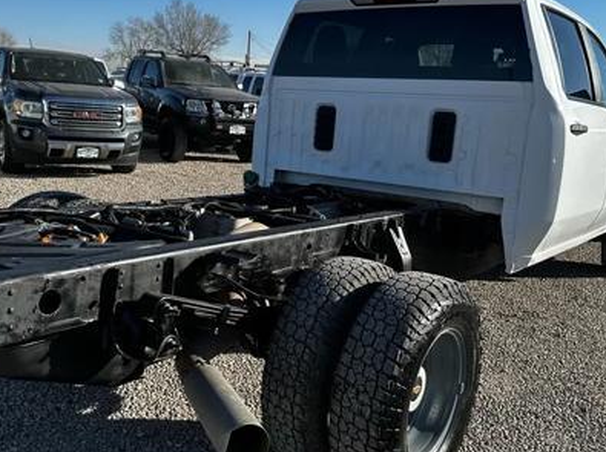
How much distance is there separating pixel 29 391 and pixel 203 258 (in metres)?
1.51

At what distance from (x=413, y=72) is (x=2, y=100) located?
24.7ft

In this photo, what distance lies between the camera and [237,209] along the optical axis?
403 centimetres

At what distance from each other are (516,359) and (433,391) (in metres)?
1.69

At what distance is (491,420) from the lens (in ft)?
12.3

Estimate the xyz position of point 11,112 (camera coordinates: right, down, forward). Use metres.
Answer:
(-4.07, -1.59, 9.81)

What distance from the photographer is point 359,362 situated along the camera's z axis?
262 centimetres

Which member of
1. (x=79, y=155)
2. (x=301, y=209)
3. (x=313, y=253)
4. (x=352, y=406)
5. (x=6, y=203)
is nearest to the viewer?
(x=352, y=406)

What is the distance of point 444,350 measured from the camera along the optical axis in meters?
3.12

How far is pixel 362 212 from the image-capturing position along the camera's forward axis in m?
4.48

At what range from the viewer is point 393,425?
2.59 metres

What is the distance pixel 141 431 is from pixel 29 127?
7481 millimetres

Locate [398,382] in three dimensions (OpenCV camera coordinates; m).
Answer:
(0.33, 0.55, 2.60)

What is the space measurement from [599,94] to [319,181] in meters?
2.07

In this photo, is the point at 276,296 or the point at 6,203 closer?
the point at 276,296

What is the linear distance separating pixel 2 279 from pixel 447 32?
340 centimetres

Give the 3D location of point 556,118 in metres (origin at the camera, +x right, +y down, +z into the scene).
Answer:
(1.42, -0.61, 4.21)

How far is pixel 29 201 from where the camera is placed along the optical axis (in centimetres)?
416

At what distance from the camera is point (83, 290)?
2309mm

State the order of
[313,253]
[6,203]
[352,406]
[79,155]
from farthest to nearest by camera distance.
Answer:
[79,155] > [6,203] > [313,253] > [352,406]

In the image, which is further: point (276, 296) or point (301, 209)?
point (301, 209)

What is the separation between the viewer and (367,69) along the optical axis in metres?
4.88

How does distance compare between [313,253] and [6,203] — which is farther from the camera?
[6,203]
